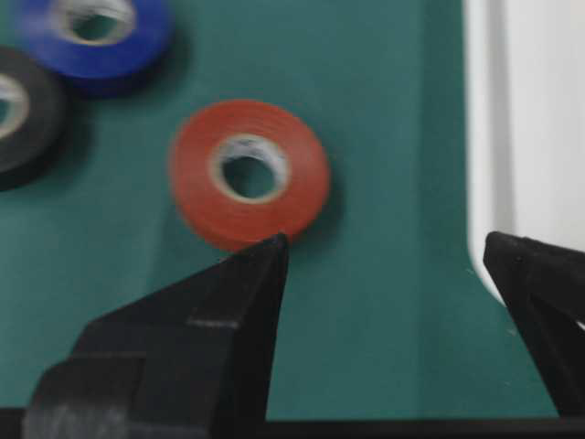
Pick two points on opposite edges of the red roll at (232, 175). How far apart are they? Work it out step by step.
Actual size ≈ 7.4 cm
Opposite edges: (172, 186), (326, 159)
Apparent size = √((326 − 172)² + (186 − 159)²) = 156 px
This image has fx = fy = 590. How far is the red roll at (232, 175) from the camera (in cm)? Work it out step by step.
Distance = focal length × actual size / apparent size = 590 × 7.4 / 156 = 28.0 cm
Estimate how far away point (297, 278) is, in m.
0.283
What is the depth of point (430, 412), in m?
0.269
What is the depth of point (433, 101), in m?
0.332
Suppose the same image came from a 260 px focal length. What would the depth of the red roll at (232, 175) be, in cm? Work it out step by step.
Distance = focal length × actual size / apparent size = 260 × 7.4 / 156 = 12.3 cm
